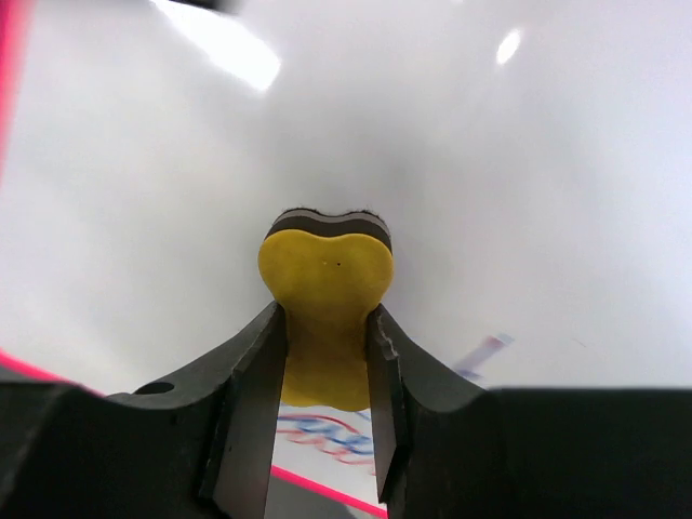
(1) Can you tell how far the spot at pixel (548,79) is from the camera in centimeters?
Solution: 11.7 cm
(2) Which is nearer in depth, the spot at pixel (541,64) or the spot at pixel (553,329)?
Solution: the spot at pixel (541,64)
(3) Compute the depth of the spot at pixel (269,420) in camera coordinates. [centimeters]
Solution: 11.8 cm
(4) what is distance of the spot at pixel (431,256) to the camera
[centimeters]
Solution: 14.4 cm
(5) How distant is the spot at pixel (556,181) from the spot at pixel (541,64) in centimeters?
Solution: 3.5 cm
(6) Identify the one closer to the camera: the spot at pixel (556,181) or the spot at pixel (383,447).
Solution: the spot at pixel (383,447)
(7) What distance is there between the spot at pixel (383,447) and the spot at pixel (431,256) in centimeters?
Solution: 6.8 cm
